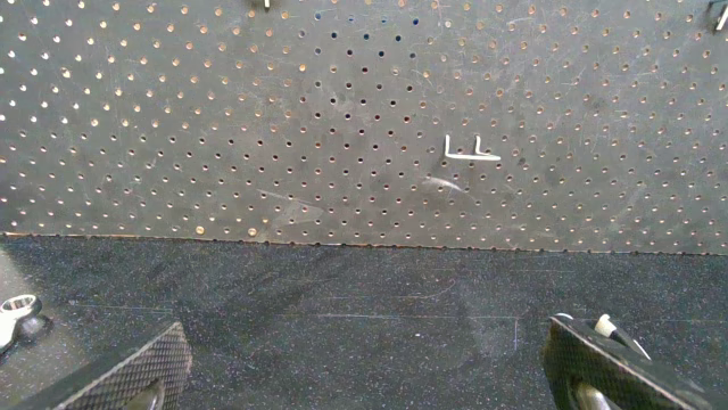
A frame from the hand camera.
Depth reading at the double hook at (x=465, y=156)? Measure in cm. No need to be exact. Reply in plain English.
About 34 cm.
What's the z-distance of point (x=667, y=278) from the camera? Measure in cm. No need to be exact. Reply in plain English.
It's roughly 36 cm from the lens.
What's the 3D distance the double hook at (x=465, y=156) to point (x=380, y=262)? Measure in cm. No need to be exact. Reply in plain English.
roughly 13 cm
Camera distance of point (x=489, y=284)? Measure in cm. No need to be exact. Reply in plain English.
Around 34 cm.
